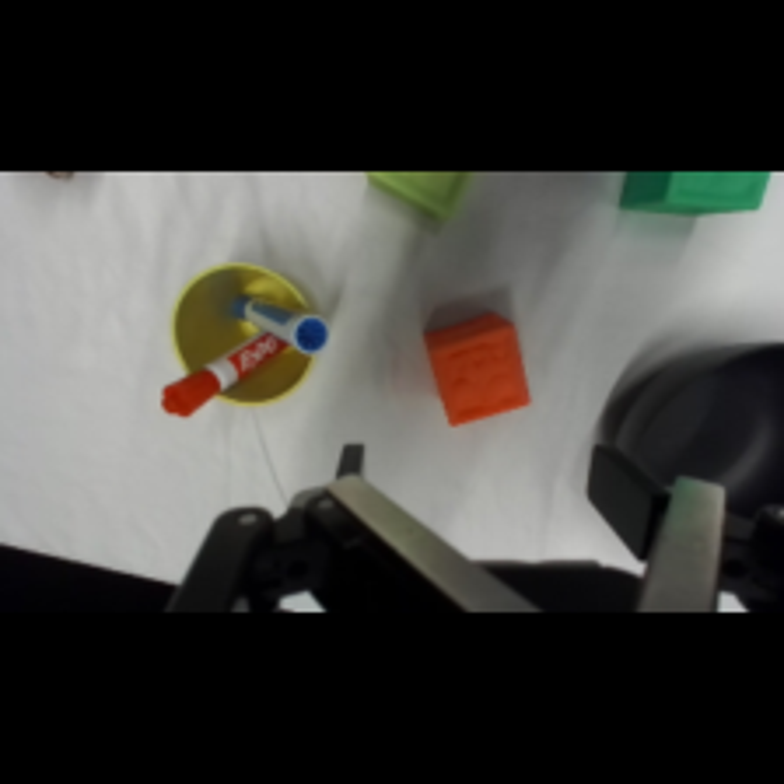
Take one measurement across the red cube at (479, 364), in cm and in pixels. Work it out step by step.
Real size ≈ 5.6 cm
Edges: (436, 377), (520, 352)
Size in pixels = √((520 - 436)² + (377 - 352)²) = 88 px
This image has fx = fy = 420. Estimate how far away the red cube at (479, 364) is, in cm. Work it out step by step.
Distance = focal length · real size / size in pixels = 420 · 5.6 / 88 = 26.7 cm
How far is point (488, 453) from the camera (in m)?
0.35
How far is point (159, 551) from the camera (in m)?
0.38
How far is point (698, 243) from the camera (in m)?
0.30
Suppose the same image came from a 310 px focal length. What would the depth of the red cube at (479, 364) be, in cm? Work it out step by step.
Distance = focal length · real size / size in pixels = 310 · 5.6 / 88 = 19.7 cm
